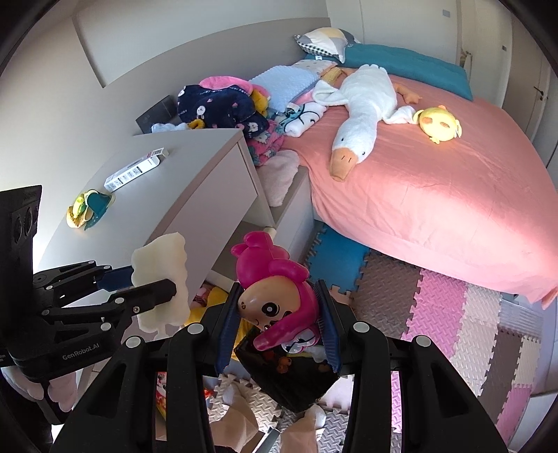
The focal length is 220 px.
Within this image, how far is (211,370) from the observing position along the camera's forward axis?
0.063 meters

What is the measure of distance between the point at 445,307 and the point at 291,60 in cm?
181.4

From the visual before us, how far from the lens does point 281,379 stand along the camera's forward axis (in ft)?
2.143

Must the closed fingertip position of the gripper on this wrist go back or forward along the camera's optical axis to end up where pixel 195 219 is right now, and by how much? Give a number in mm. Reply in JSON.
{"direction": "forward", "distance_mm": 206}

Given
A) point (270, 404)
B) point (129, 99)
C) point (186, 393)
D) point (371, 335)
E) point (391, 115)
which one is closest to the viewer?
point (186, 393)

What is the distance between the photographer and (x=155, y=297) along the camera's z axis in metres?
0.129

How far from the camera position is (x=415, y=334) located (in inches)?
27.50

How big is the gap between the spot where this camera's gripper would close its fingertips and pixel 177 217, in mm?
235

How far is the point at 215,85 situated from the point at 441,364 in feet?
2.703

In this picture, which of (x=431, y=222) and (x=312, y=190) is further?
(x=312, y=190)

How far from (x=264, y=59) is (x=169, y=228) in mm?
1241

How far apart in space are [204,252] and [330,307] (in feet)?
1.084

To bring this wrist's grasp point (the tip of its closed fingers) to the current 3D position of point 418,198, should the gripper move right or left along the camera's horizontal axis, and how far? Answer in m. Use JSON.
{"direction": "right", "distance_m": 0.460}

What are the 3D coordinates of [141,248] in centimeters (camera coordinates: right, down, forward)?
(-11.4, 1.2, 15.3)

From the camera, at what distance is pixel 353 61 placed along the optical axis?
115.5 cm

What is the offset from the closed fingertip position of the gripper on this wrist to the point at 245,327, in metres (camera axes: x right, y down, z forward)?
(-0.143, 0.363, 0.720)

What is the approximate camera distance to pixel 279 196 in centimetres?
66.1

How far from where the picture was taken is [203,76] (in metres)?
0.695

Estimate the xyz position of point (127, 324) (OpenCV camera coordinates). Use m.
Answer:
(-0.095, 0.057, 0.102)

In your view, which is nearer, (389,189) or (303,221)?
(389,189)

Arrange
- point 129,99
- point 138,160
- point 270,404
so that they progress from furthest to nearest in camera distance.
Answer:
point 270,404, point 129,99, point 138,160

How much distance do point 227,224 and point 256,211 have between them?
6.03 inches

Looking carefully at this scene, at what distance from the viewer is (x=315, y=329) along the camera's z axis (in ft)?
0.313

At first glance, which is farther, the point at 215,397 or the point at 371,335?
the point at 215,397

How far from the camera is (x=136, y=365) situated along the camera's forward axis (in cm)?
5.1

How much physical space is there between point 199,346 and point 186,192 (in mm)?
275

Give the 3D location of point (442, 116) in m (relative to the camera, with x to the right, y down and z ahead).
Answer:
(0.671, -0.485, 0.582)
